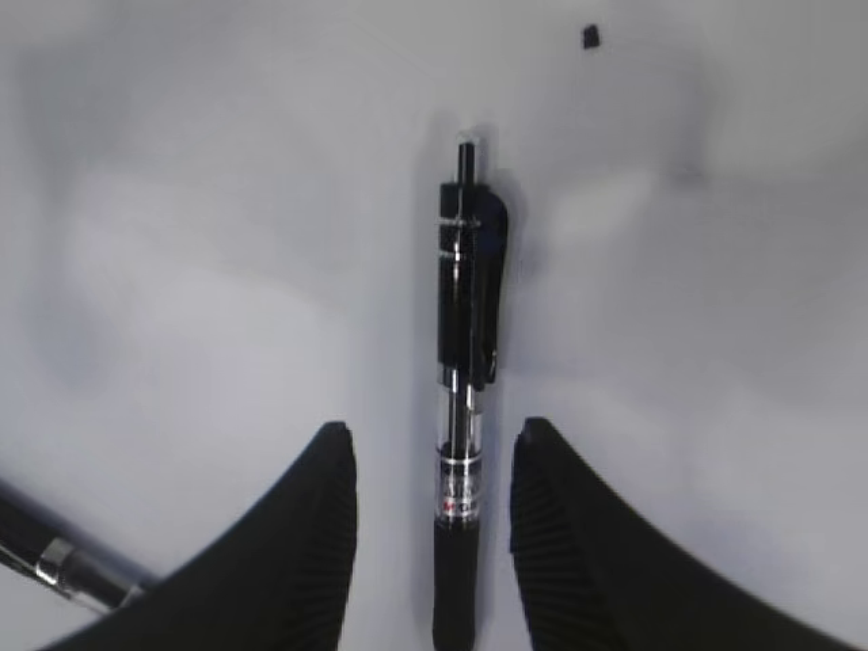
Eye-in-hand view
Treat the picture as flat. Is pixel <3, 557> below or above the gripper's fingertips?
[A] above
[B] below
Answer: [B] below
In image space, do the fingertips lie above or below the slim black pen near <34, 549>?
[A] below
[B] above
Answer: [B] above
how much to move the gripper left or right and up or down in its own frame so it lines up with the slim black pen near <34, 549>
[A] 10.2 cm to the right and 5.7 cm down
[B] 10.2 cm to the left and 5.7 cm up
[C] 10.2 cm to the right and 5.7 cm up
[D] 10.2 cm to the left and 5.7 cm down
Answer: [D] 10.2 cm to the left and 5.7 cm down
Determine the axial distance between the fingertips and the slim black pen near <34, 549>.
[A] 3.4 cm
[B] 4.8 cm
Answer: [A] 3.4 cm
